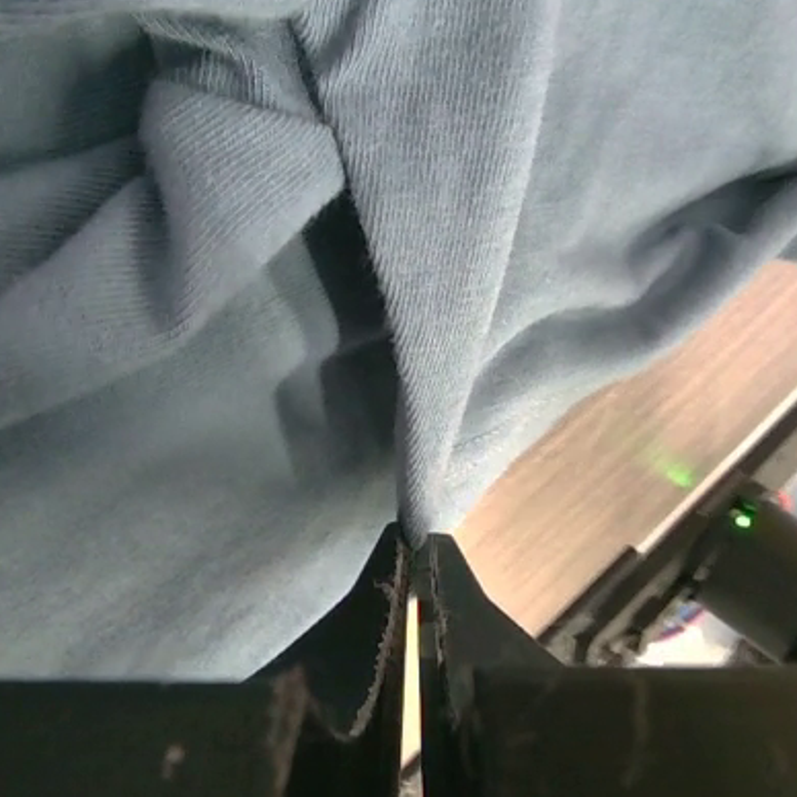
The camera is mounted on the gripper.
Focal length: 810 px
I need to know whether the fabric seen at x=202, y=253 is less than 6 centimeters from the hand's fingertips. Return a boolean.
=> false
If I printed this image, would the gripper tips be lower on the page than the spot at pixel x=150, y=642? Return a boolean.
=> false
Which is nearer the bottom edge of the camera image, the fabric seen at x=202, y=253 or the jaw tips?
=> the jaw tips
